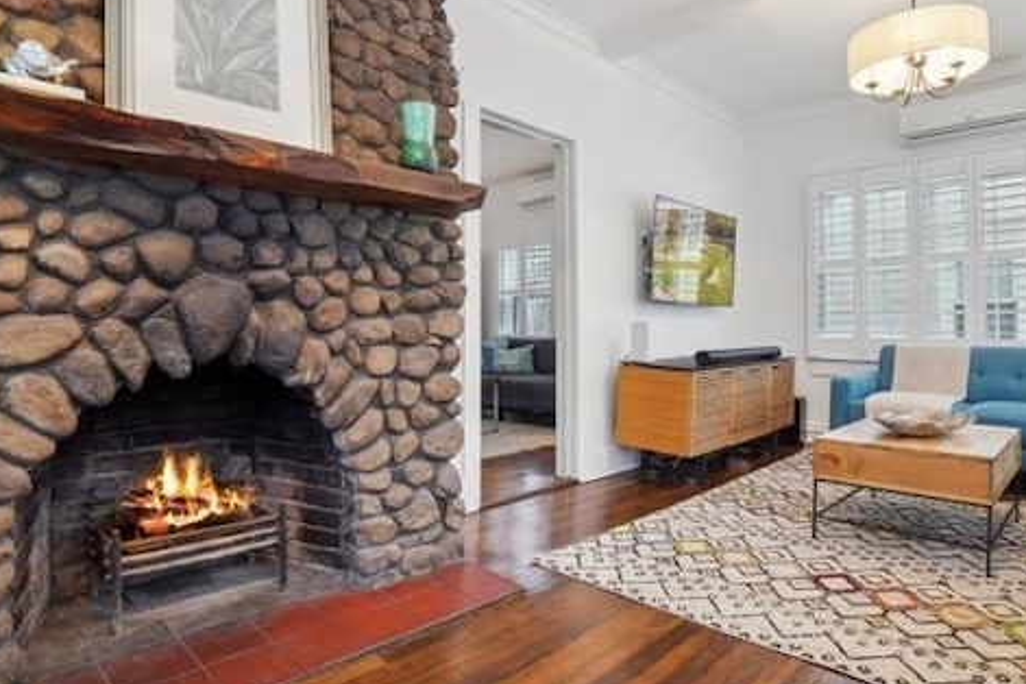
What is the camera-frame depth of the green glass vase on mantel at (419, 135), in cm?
235.7
